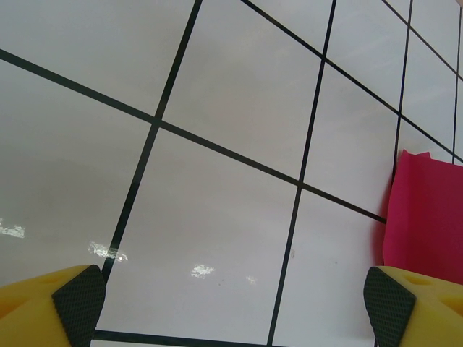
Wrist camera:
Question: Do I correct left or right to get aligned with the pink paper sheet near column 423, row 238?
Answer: right

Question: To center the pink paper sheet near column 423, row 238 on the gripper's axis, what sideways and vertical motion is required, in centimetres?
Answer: 15.6 cm right / 7.7 cm down

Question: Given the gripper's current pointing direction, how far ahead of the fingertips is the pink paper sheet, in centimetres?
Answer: 11.6 cm

